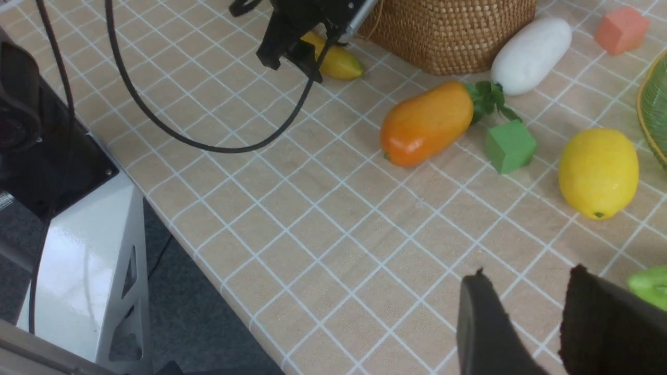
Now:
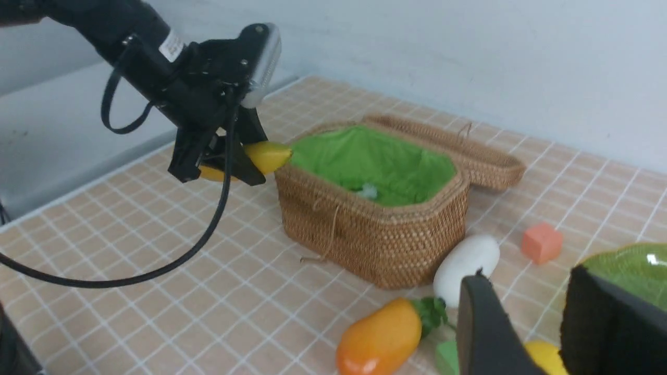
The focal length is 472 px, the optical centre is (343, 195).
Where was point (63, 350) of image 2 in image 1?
[105, 116]
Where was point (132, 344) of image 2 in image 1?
[170, 113]
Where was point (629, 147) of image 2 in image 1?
out of view
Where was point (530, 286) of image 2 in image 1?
[598, 78]
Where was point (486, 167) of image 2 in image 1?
out of view
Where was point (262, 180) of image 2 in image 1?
out of view
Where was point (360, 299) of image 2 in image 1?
[407, 84]
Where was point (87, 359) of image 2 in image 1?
[130, 125]
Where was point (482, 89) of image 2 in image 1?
out of view
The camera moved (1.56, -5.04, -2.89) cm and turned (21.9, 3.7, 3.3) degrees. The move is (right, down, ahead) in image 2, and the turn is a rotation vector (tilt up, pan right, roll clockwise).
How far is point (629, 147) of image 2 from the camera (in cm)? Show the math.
Match in image 1: out of view, so can't triangulate
Depth by eye: about 78.0 cm
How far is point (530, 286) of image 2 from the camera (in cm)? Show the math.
Match in image 1: (598, 78)
Lens distortion: small
Without the rotation = (598, 78) rotated by (-21.9, -3.7, -3.3) degrees = (552, 249)
Parallax in y = 249 - 286 = -37 px
Pixels from centre = 249 - 195 = 54 px
Depth = (focal length * move down - pixels from centre * move ahead) / parallax = (472 * (-5.04) - 54 * (-2.89)) / (-37) = (-2378.88 - (-156.06)) / (-37) = -2222.82 / (-37) = 60.1 cm
